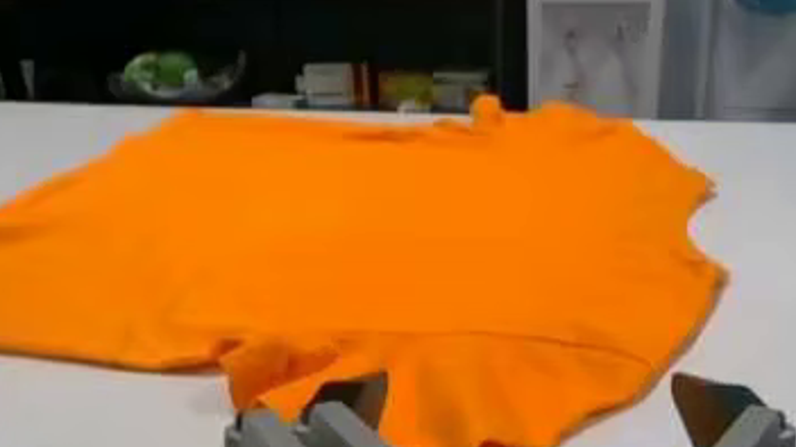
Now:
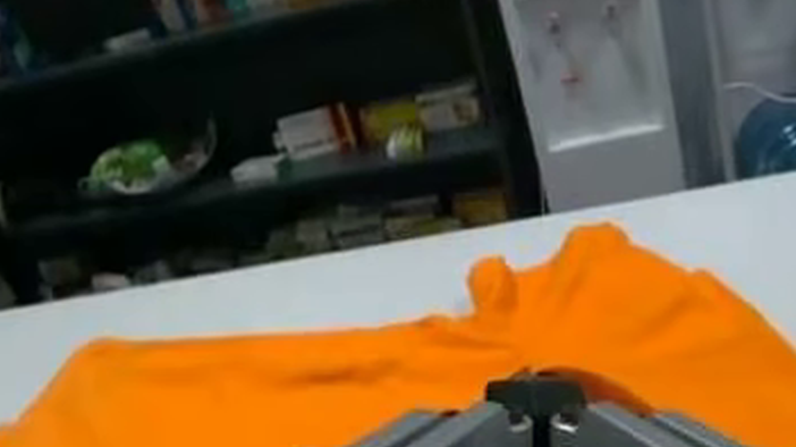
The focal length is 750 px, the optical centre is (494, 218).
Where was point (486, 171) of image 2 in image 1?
hidden
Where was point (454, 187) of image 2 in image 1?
hidden
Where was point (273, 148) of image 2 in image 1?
[294, 89]
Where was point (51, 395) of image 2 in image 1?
[142, 148]
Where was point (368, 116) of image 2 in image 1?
[386, 81]
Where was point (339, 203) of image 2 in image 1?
hidden
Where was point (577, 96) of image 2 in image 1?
[574, 99]
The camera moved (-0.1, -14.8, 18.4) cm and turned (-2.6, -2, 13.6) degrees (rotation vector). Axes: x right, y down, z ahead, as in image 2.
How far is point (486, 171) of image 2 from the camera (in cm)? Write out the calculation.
Match in image 1: hidden, so can't triangulate
Depth: about 199.2 cm
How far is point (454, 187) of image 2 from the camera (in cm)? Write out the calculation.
Match in image 1: hidden, so can't triangulate
Depth: about 203.1 cm
